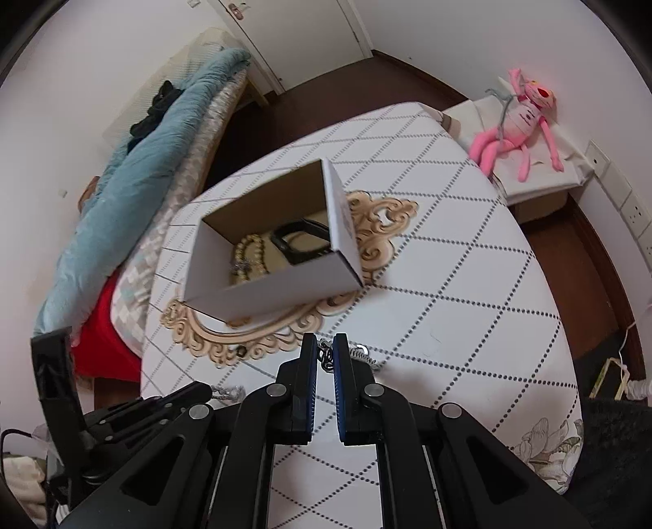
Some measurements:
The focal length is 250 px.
Q1. Any idea how far pixel (296, 201) is from pixel (245, 294) in mm? Format: JSON
A1. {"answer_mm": 126}

Q2. i need the depth for pixel (296, 201)
In mm, please. Format: JSON
A2. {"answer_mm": 284}

Q3. Give me the depth of pixel (245, 294). In mm, please. Format: JSON
A3. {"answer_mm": 226}

Q4. Let me know the depth of pixel (359, 142). In mm, please. Format: JSON
A4. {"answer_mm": 335}

